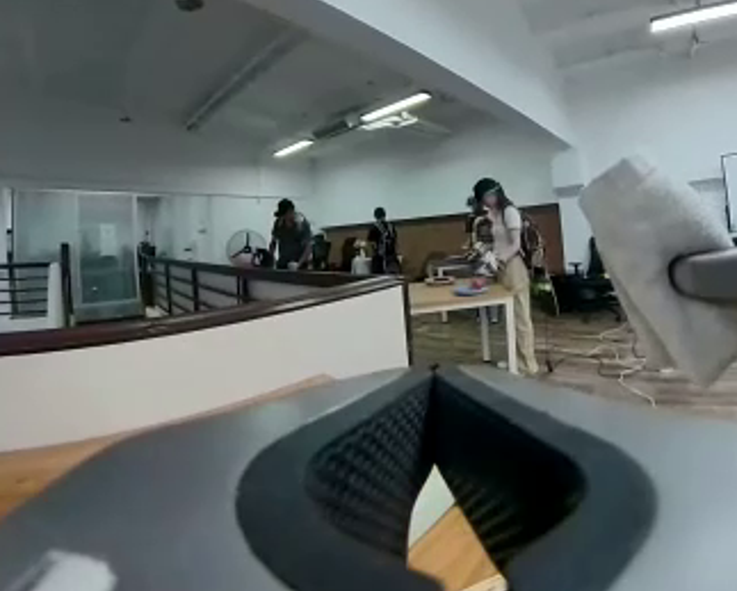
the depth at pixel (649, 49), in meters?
2.513m

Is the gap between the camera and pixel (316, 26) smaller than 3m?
yep

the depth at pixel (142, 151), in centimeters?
515.4cm

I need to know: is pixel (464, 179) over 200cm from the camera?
yep

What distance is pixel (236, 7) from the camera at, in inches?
100.5in

